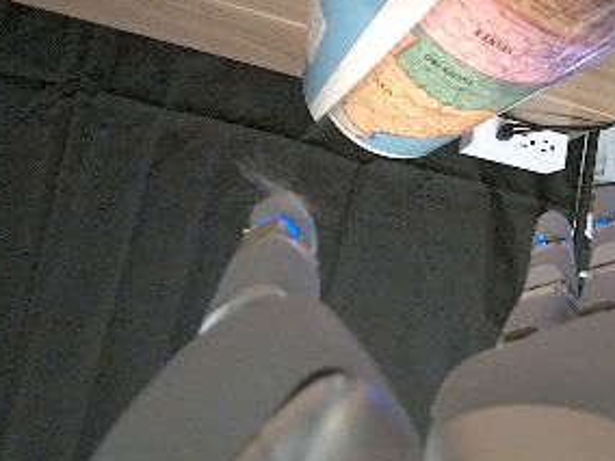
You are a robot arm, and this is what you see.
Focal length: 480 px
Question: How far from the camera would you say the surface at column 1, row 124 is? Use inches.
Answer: 31.6 inches.

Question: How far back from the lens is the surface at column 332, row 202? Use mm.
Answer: 759 millimeters.

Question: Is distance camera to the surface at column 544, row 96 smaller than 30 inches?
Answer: Yes.

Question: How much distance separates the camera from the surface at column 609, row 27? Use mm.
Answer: 127 millimeters.

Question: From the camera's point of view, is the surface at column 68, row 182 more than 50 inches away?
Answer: No.

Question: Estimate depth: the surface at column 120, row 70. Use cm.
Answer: 77.6 centimeters.

